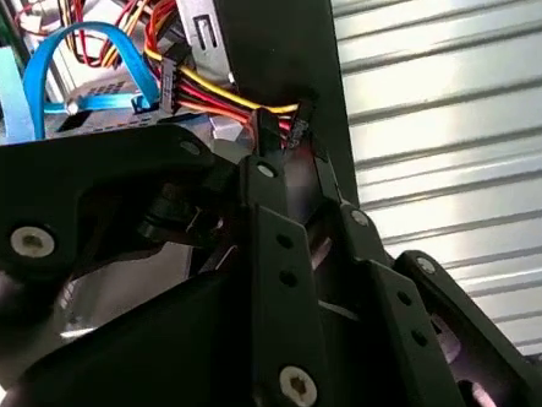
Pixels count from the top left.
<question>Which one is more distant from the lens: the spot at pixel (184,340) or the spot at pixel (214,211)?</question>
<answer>The spot at pixel (214,211).</answer>
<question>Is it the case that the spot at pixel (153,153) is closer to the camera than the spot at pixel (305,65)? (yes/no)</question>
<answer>Yes.</answer>
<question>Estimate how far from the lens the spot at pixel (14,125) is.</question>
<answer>Around 5.2 inches.</answer>
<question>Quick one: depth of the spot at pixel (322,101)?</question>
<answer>Around 6.6 inches.</answer>
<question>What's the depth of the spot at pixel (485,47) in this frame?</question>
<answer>Around 13.2 inches.</answer>
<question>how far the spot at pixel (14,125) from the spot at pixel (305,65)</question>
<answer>Around 3.6 inches.</answer>
